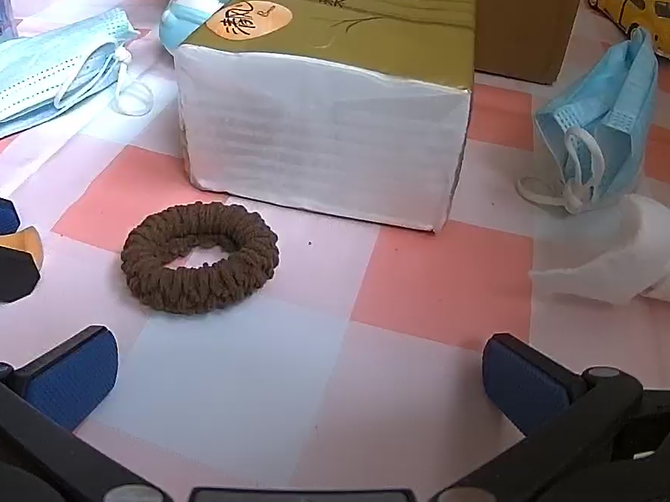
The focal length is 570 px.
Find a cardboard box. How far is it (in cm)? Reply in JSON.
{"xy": [327, 90], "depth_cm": 17.0}
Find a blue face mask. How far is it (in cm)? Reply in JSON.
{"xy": [593, 128], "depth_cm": 17.5}
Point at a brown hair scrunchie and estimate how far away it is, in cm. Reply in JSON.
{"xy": [167, 235], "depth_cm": 17.7}
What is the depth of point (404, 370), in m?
0.153
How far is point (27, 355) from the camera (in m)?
0.150
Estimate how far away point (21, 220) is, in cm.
19.5
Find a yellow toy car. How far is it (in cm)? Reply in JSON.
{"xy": [631, 1], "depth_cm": 34.9}
